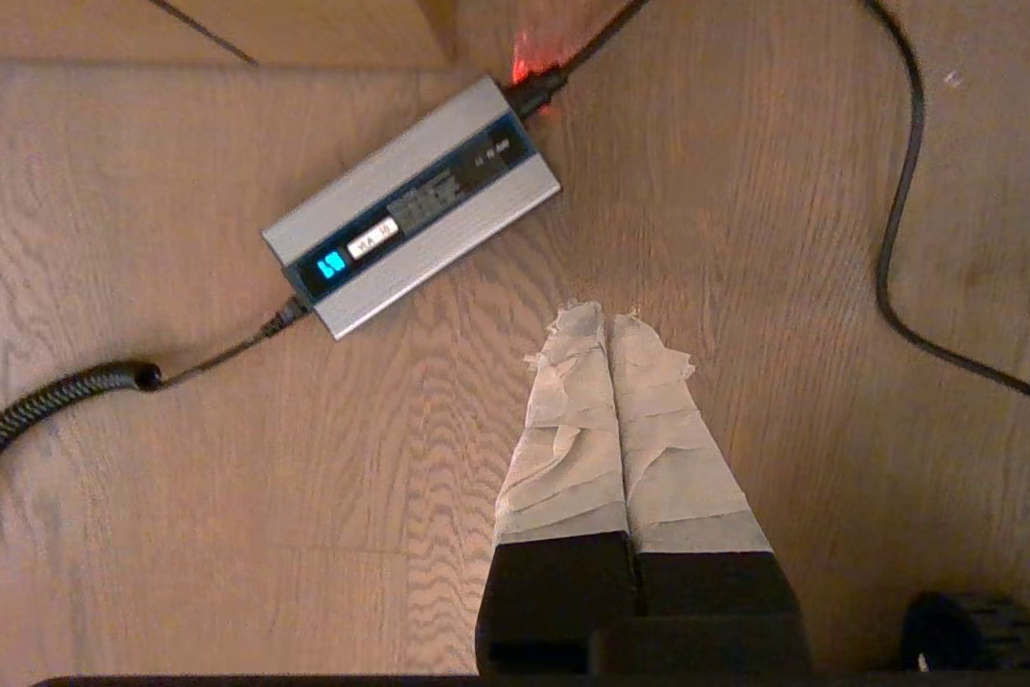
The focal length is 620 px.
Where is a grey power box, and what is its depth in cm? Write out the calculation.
Position in the image: (456, 179)
Edge pixels: (293, 287), (525, 131)
Span in pixels = √((525 − 293)² + (287 − 131)²) = 280 px
Physical span ≈ 22.0 cm
Depth = focal length × physical span ÷ span in pixels = 620 × 22.0 ÷ 280 = 48.7 cm
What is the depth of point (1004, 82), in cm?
51.1
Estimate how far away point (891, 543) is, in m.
0.579
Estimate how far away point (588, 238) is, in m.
0.538
